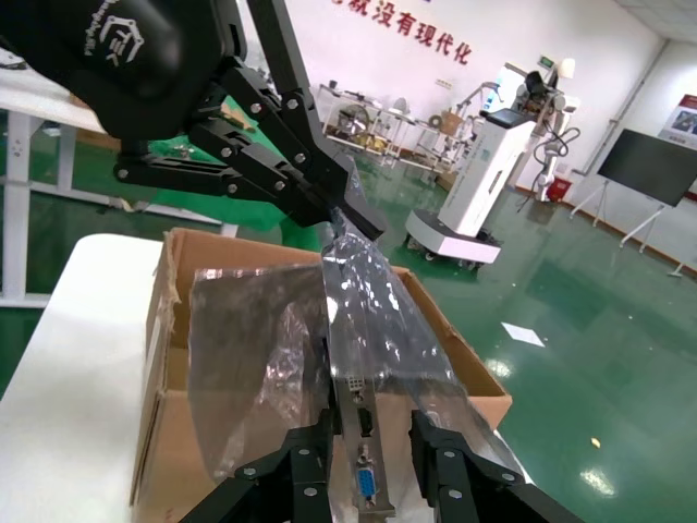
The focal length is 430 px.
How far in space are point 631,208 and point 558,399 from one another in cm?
507.9

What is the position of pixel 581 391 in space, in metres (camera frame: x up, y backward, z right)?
(-0.692, -2.301, 1.252)

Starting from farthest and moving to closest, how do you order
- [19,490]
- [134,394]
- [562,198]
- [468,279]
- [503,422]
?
[562,198] → [468,279] → [503,422] → [134,394] → [19,490]

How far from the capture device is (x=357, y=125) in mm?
5661

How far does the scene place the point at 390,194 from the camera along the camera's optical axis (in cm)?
459.1

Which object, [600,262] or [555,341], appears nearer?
[555,341]

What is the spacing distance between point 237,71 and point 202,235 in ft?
1.061

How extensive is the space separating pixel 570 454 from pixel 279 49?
2096 millimetres

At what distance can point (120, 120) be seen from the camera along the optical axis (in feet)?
0.596

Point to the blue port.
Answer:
(366, 487)

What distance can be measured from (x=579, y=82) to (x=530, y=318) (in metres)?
4.879

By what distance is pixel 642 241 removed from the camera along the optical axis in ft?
19.444

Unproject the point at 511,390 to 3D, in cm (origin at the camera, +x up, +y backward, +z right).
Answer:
(-61.5, -207.1, 78.2)

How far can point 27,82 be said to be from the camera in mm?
1261

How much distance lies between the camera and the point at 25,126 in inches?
46.28

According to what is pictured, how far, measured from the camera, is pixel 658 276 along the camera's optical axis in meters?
5.372

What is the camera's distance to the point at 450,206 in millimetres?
3166

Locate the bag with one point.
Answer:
[263, 339]

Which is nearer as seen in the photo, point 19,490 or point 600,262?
point 19,490
